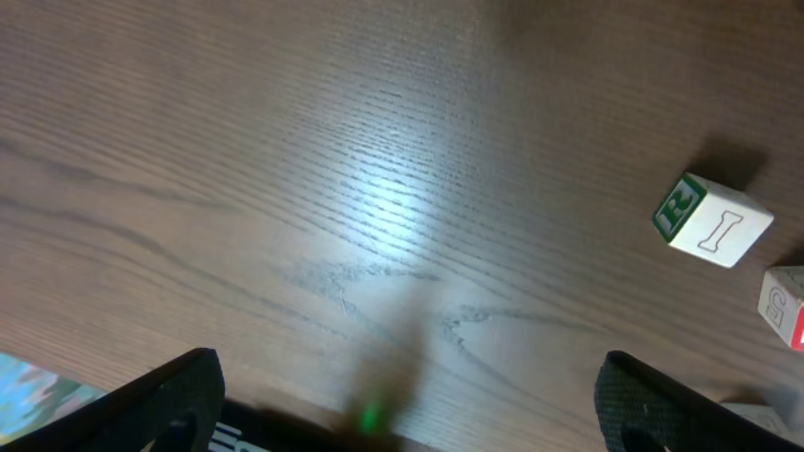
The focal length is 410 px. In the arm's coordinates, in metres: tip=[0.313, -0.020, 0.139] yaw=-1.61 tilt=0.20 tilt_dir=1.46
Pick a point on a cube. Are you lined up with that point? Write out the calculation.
Cube: pixel (710, 220)
Going straight down, the gripper lands at: (456, 174)
Offset right in the picture ≈ 0.116 m
Offset up in the picture ≈ -0.002 m
Picture right, in the arm's axes = (cos(yaw), sin(yaw)) = (cos(-1.61), sin(-1.61)) = (-0.039, -0.999)
Picture up, in the arm's axes = (-sin(yaw), cos(yaw)) = (0.999, -0.039)
Move = offset right × picture right + offset up × picture up = 0.116 × (-0.039, -0.999) + (-0.002) × (0.999, -0.039) = (-0.007, -0.116) m
Target = tip + move = (0.313, -0.020) + (-0.007, -0.116) = (0.306, -0.136) m
Distance to move = √((-0.007)² + (-0.116)²) = 0.116 m
Lined up (within 0.02 m)? 0.116 ≥ 0.02, so no
